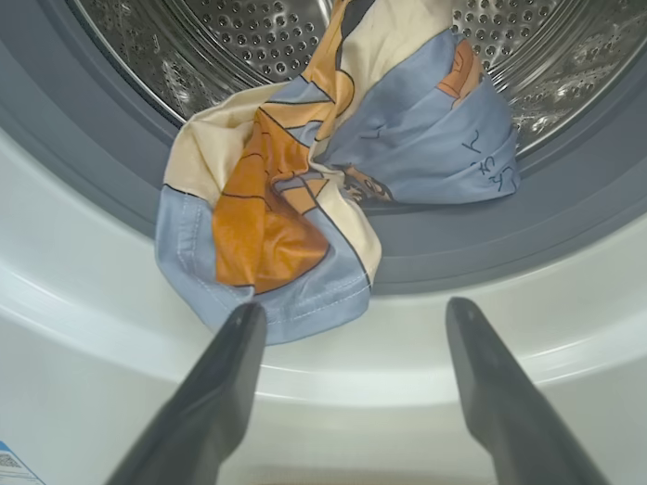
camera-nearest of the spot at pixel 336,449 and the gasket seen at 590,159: the gasket seen at 590,159
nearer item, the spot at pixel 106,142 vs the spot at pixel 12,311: the spot at pixel 106,142
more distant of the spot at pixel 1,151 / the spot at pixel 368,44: the spot at pixel 368,44
